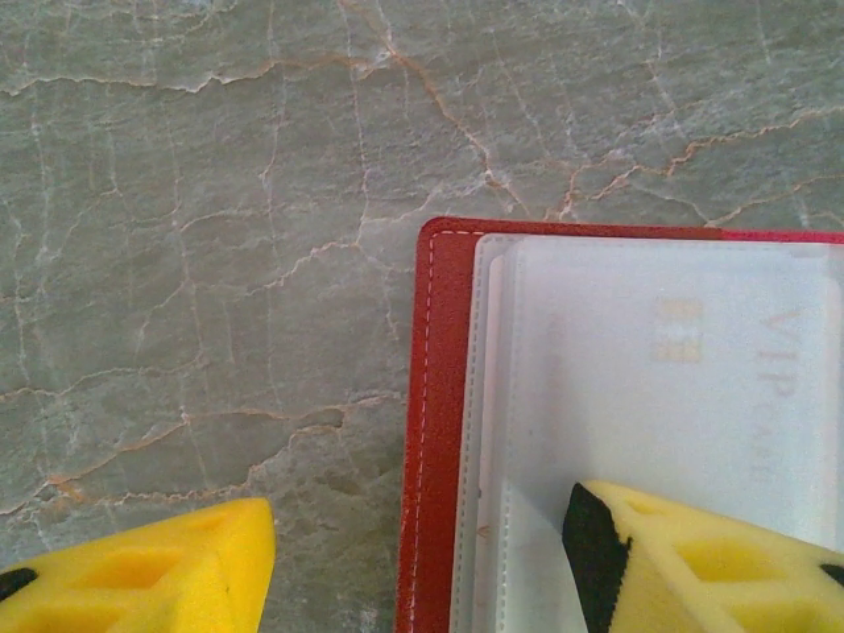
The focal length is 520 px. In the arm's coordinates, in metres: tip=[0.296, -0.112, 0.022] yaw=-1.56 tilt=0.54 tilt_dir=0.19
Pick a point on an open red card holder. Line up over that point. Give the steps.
Open red card holder: at (439, 435)
Spot straight below the gripper: (430, 490)
Error right in the picture: about 0.002 m
Error up in the picture: about 0.012 m
Picture right, in the arm's axes = (cos(yaw), sin(yaw)) = (cos(-1.56), sin(-1.56)) = (0.011, -1.000)
Picture up, in the arm's axes = (-sin(yaw), cos(yaw)) = (1.000, 0.011)
Move = error right * picture right + error up * picture up = 0.002 * (0.011, -1.000) + 0.012 * (1.000, 0.011) = (0.012, -0.002) m
Goal = tip + move = (0.296, -0.112) + (0.012, -0.002) = (0.308, -0.114) m
Distance to move = sqrt(0.012^2 + (-0.002)^2) = 0.012 m
Lined up before the move (within 0.02 m)? 0.012 < 0.02, so yes
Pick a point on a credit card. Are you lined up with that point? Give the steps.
Credit card: at (660, 396)
Spot straight below the gripper: (430, 490)
Error right in the picture: about 0.042 m
Error up in the picture: about 0.021 m
Picture right, in the arm's axes = (cos(yaw), sin(yaw)) = (cos(-1.56), sin(-1.56)) = (0.011, -1.000)
Picture up, in the arm's axes = (-sin(yaw), cos(yaw)) = (1.000, 0.011)
Move = error right * picture right + error up * picture up = 0.042 * (0.011, -1.000) + 0.021 * (1.000, 0.011) = (0.021, -0.042) m
Goal = tip + move = (0.296, -0.112) + (0.021, -0.042) = (0.317, -0.154) m
Distance to move = sqrt(0.021^2 + (-0.042)^2) = 0.047 m
Lined up (within 0.02 m)? 0.047 >= 0.02, so no
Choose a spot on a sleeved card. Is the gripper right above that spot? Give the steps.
Sleeved card: at (686, 383)
Spot straight below the gripper: (430, 490)
Error right in the picture: about 0.047 m
Error up in the picture: about 0.022 m
Picture right, in the arm's axes = (cos(yaw), sin(yaw)) = (cos(-1.56), sin(-1.56)) = (0.011, -1.000)
Picture up, in the arm's axes = (-sin(yaw), cos(yaw)) = (1.000, 0.011)
Move = error right * picture right + error up * picture up = 0.047 * (0.011, -1.000) + 0.022 * (1.000, 0.011) = (0.023, -0.047) m
Goal = tip + move = (0.296, -0.112) + (0.023, -0.047) = (0.319, -0.159) m
Distance to move = sqrt(0.023^2 + (-0.047)^2) = 0.052 m
Lined up (within 0.02 m)? 0.052 >= 0.02, so no
